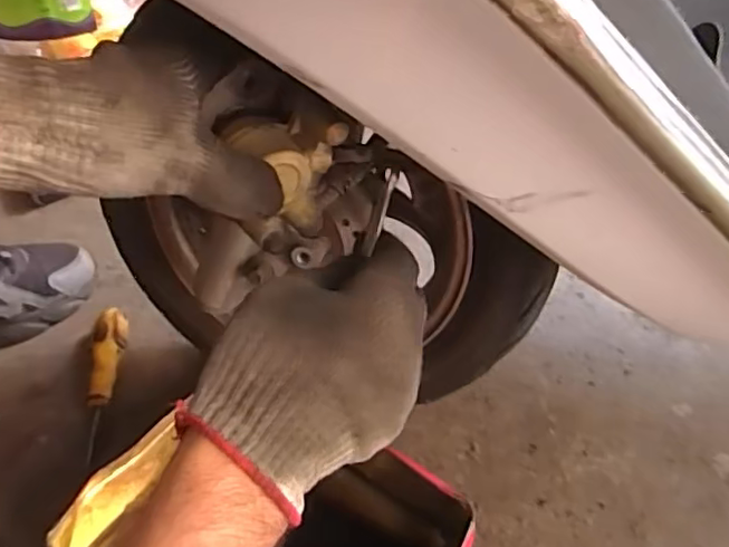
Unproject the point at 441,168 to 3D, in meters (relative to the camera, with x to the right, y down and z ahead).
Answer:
(0.033, -0.045, 0.280)

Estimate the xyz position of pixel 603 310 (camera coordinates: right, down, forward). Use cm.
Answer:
(26.5, 4.2, 73.1)

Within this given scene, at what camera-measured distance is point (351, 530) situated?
558 millimetres

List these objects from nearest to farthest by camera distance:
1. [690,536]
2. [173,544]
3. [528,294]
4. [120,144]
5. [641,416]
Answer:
[173,544]
[120,144]
[528,294]
[690,536]
[641,416]

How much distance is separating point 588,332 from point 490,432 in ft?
0.58

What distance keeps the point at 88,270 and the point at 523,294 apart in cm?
49.3

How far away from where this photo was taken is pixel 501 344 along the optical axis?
0.50 metres

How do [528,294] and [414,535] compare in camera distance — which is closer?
[528,294]

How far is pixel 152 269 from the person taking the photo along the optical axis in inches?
23.99

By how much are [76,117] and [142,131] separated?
0.03m

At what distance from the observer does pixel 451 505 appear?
563 millimetres

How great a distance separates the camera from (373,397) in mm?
283

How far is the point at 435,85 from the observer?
24.5 centimetres

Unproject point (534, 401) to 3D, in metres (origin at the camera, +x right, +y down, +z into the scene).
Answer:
(0.165, 0.125, 0.643)

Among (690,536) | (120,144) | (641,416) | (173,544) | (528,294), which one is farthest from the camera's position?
(641,416)

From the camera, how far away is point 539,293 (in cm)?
47.7

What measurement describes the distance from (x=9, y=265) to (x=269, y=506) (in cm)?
54.2

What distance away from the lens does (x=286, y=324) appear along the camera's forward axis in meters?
0.27

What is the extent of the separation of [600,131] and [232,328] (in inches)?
6.52

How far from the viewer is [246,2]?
24.3 cm

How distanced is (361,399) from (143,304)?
512 millimetres

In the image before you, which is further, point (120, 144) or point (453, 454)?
point (453, 454)

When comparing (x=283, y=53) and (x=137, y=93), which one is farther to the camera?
(x=137, y=93)
